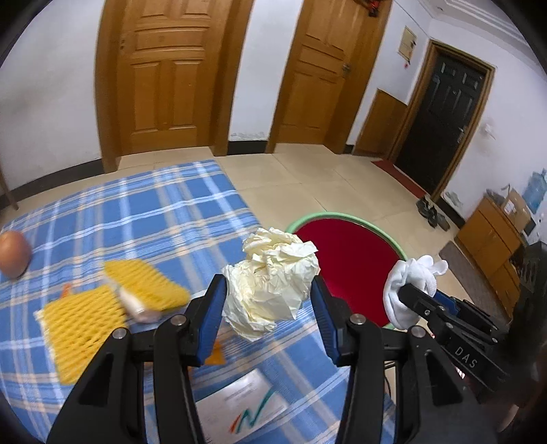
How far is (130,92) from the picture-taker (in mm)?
1029

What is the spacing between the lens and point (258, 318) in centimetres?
10.0

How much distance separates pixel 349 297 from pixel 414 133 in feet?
9.063

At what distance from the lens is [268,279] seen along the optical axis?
0.329 feet

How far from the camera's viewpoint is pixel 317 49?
135.2cm

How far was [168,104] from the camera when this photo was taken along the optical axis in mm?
1257

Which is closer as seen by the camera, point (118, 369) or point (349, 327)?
point (118, 369)

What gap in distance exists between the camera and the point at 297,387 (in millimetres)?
156

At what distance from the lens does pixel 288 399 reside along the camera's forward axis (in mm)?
146

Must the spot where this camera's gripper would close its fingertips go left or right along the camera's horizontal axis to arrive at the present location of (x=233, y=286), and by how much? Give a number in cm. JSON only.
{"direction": "left", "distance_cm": 1.9}

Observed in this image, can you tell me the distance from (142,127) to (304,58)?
4.813 ft

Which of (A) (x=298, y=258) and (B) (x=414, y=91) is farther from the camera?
(B) (x=414, y=91)

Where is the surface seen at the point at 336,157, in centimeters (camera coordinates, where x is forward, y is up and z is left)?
(207.9, 73.1, -69.7)

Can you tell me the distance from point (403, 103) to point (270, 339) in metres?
2.947

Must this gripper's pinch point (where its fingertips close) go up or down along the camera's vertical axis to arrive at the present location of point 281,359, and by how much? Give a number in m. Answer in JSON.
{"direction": "down", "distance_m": 0.097}

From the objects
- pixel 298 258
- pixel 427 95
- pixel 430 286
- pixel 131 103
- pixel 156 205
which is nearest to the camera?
pixel 298 258

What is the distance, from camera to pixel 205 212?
0.973 feet

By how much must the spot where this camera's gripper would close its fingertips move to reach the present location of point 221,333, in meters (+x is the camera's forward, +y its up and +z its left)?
(0.054, -0.072, 0.048)

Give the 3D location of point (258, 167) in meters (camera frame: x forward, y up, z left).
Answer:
(1.558, 0.448, 0.097)

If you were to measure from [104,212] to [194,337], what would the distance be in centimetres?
30.6

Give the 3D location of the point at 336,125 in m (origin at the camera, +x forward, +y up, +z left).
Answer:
(2.036, 1.096, -0.716)

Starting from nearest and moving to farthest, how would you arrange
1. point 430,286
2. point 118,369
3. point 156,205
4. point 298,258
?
point 118,369
point 298,258
point 430,286
point 156,205

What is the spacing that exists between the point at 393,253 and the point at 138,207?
1.472ft

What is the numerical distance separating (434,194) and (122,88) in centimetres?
328.4

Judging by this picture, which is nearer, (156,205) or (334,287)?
(156,205)

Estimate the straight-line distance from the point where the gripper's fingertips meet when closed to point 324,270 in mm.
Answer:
396

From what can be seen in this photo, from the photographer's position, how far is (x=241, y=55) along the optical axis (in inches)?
41.21
